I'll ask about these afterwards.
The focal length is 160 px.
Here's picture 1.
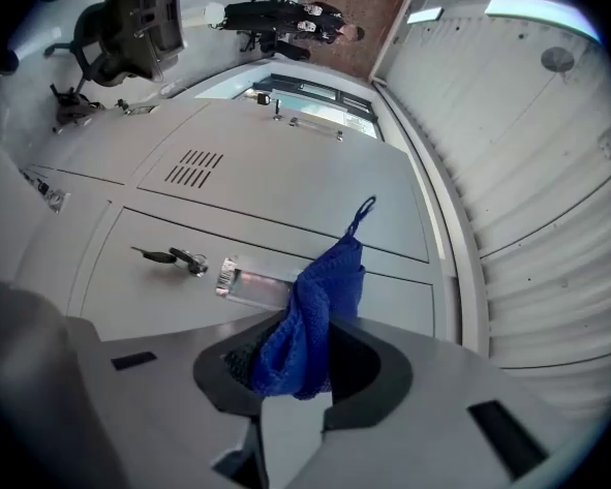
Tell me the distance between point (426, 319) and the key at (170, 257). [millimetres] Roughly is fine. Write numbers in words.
Two hundred seventy-two millimetres
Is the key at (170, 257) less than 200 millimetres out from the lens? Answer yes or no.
Yes
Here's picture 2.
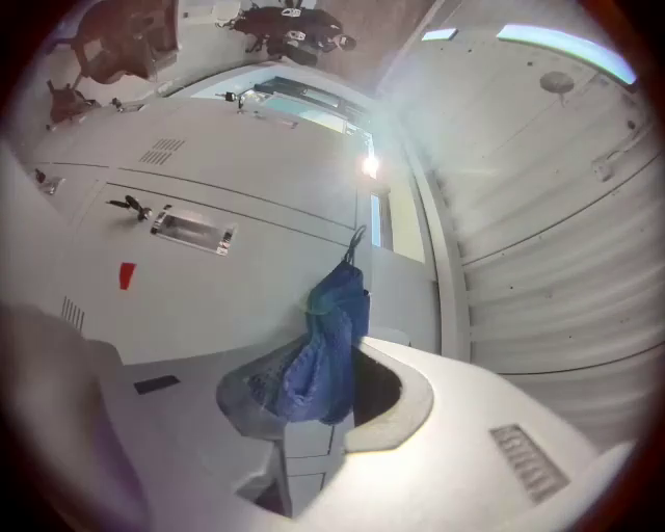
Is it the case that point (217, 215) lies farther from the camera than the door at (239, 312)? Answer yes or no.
Yes
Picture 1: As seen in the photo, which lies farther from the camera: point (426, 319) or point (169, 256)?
Point (426, 319)
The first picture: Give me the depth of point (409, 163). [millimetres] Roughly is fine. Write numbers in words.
Two hundred eighty-five millimetres
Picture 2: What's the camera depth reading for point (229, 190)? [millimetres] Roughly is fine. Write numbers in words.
One hundred sixty-eight millimetres
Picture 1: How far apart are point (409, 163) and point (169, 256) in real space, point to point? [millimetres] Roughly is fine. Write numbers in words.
Four hundred thirty-one millimetres
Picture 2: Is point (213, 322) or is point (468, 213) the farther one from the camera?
Point (468, 213)
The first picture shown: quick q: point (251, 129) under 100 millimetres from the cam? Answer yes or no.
No
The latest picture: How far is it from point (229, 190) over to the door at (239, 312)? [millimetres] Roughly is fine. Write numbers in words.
One hundred forty-eight millimetres
